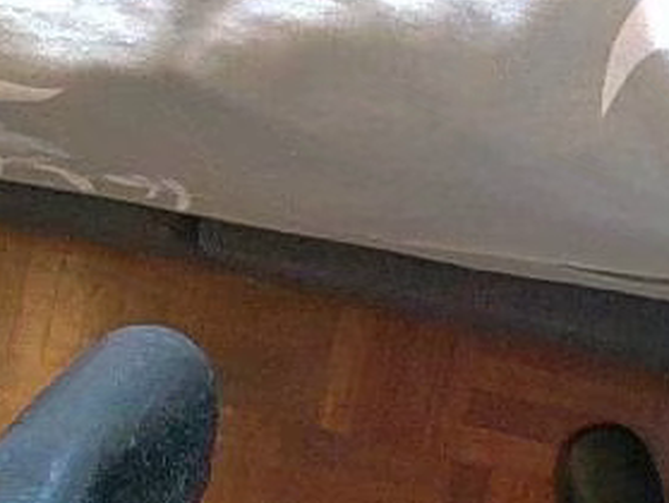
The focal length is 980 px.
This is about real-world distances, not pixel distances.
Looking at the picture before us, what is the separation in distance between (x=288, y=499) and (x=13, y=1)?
0.542 m

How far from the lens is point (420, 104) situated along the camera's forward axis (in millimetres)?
256

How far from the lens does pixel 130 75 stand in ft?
0.896

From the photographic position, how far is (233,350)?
0.769 m

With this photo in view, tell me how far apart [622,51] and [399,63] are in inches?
2.20

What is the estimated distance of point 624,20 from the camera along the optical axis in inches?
8.89

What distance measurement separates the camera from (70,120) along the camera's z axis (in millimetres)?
295

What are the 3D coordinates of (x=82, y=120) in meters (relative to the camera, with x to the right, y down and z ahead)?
(-0.073, -0.037, 0.294)

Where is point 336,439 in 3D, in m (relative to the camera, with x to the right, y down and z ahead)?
(0.001, 0.147, 0.744)

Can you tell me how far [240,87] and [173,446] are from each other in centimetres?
18.8

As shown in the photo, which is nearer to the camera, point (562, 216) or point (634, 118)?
point (634, 118)

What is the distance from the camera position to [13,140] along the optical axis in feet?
1.027

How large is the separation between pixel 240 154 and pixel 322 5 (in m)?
0.062

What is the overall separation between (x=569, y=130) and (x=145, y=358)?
0.178 m

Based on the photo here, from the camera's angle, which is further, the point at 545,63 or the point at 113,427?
the point at 545,63

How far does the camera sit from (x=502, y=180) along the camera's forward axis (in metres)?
0.272

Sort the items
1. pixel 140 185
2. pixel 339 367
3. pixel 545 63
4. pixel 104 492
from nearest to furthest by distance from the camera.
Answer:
pixel 104 492 < pixel 545 63 < pixel 140 185 < pixel 339 367

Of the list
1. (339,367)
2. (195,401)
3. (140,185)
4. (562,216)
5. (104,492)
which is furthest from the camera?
(339,367)

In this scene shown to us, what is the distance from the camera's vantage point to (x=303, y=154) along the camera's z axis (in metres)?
0.284

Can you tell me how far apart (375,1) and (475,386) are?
522 millimetres

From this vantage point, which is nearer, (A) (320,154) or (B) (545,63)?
(B) (545,63)

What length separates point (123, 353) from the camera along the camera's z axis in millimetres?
96

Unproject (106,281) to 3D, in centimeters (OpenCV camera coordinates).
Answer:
(-18.2, 2.6, 79.8)
